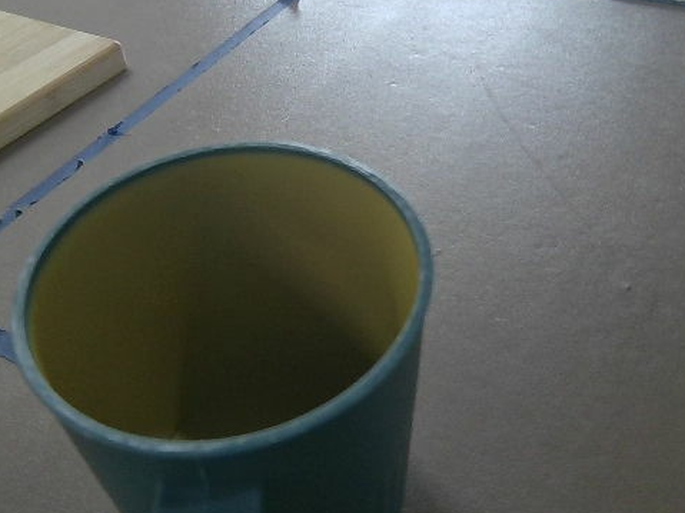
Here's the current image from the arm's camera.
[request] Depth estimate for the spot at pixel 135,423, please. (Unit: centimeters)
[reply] 17.1 cm.
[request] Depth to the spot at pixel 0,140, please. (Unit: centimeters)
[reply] 33.0 cm.
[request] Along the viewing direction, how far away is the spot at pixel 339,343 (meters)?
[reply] 0.190 m.
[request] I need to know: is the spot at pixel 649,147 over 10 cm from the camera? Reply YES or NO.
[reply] YES.
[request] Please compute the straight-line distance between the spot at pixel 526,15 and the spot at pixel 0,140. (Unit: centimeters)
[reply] 32.0 cm.
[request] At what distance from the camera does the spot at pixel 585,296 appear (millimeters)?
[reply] 251 mm.
